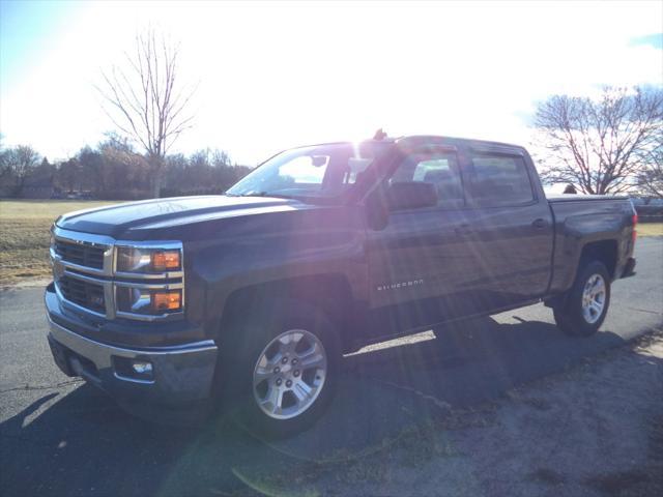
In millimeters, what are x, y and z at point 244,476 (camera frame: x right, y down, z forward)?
(-501, 1324, 2861)

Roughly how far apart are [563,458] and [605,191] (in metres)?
54.1

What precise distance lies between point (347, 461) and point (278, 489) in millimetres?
494

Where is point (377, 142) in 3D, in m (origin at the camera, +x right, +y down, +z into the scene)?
(0.39, -0.90, 4.17)

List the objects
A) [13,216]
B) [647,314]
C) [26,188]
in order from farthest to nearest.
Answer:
[26,188] > [13,216] > [647,314]

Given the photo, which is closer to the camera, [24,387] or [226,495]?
[226,495]

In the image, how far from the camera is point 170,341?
276 centimetres

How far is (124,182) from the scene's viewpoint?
212 ft

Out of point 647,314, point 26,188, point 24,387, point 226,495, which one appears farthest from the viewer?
point 26,188

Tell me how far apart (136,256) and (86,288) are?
0.57 m

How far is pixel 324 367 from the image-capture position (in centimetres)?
343

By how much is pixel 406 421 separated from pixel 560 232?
9.70ft

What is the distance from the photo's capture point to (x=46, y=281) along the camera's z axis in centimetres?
903

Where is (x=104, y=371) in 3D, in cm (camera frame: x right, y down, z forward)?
(-133, 72, 289)

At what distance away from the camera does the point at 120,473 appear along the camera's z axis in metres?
2.88

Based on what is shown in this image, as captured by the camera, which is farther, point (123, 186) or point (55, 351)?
point (123, 186)

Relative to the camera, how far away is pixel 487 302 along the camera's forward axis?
15.2ft

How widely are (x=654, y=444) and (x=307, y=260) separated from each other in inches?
104

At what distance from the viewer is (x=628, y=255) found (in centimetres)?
635

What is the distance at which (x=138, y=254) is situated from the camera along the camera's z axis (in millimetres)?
2783

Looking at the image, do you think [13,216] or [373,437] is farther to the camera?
[13,216]

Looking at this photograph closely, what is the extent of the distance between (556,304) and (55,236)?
518 centimetres

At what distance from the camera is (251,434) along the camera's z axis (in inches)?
131
